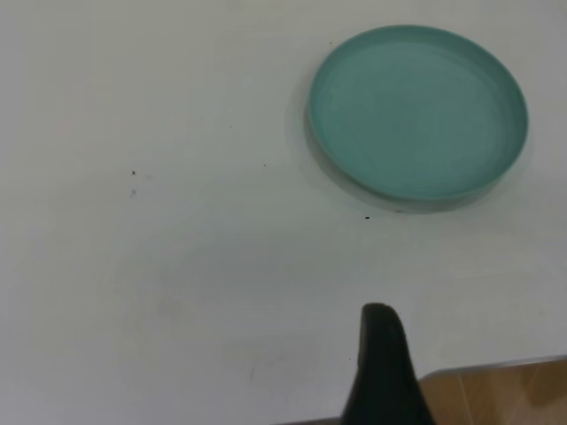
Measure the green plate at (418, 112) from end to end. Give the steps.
Physical span ≈ 20.1 cm
Opposite edges: (310, 97), (526, 128)
Span in pixels = sqrt((526 - 310)^2 + (128 - 97)^2) = 218 px
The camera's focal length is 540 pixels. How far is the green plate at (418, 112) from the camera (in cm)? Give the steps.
Depth = focal length * physical span / span in pixels = 540 * 20.1 / 218 = 49.8 cm
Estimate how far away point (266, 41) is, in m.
0.563
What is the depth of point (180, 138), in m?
0.505
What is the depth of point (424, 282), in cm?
44.4
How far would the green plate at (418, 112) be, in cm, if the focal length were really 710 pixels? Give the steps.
Depth = focal length * physical span / span in pixels = 710 * 20.1 / 218 = 65.5 cm
